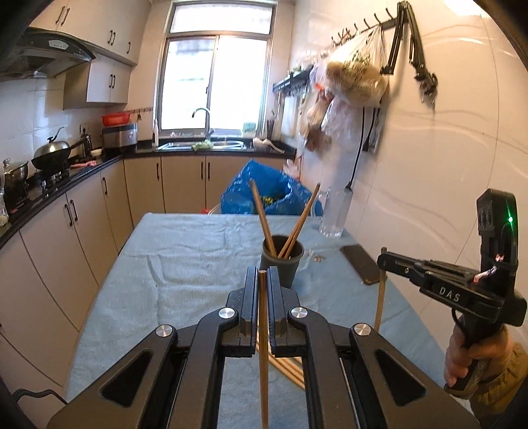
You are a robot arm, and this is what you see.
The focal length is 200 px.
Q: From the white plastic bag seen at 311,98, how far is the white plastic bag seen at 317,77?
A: About 50.0 cm.
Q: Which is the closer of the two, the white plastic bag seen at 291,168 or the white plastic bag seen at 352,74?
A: The white plastic bag seen at 352,74.
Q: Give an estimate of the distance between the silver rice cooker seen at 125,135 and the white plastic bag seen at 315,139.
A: About 141.4 cm.
